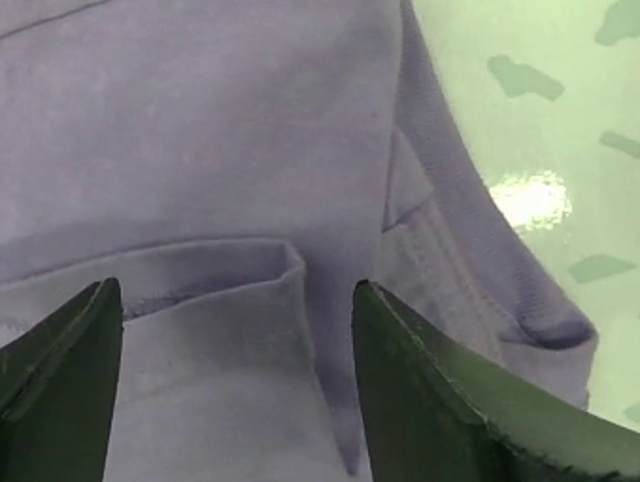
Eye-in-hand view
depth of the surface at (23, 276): 18.1cm
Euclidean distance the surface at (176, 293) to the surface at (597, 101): 11.0cm
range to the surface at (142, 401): 18.6cm
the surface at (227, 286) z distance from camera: 18.0cm
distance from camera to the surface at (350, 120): 17.1cm
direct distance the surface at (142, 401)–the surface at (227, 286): 3.8cm
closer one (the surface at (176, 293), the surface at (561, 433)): the surface at (561, 433)
